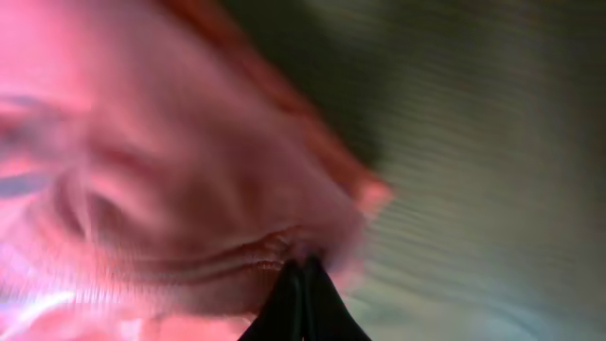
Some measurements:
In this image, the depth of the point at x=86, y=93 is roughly 128mm.
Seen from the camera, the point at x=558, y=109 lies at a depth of 147mm.
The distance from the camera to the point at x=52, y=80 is 127mm.
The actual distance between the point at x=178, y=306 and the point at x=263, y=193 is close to 72mm.
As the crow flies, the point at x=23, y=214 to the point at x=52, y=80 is 65mm.
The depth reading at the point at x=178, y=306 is 151mm.
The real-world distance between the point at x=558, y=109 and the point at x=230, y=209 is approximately 164mm.
